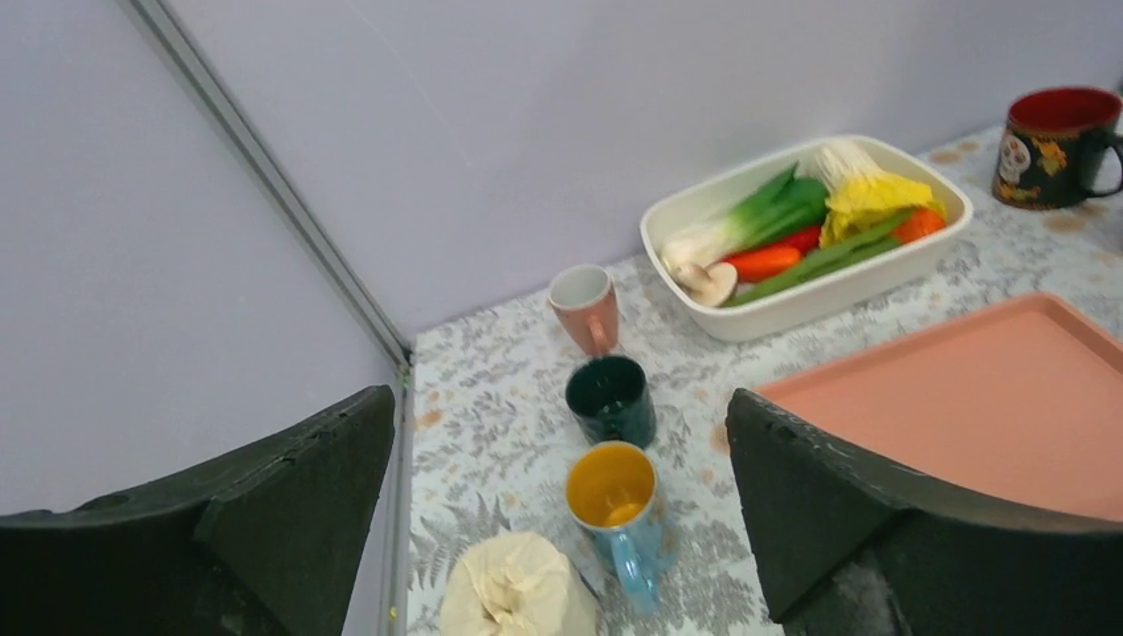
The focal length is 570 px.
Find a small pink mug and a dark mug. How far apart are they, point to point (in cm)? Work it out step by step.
Small pink mug: pixel (583, 292), depth: about 73.8 cm
Dark mug: pixel (1062, 119), depth: about 69.9 cm
Offset in the image plane: about 63.1 cm
Depth offset = 73.8 - 69.9 = 3.9 cm
Distance = sqrt(offset in the image plane^2 + depth offset^2) = sqrt(63.1^2 + 3.9^2) = 63.2 cm
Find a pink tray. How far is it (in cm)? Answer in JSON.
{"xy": [984, 398], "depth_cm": 54.4}
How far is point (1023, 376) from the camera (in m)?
0.547
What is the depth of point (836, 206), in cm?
70.9
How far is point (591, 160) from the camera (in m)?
0.787
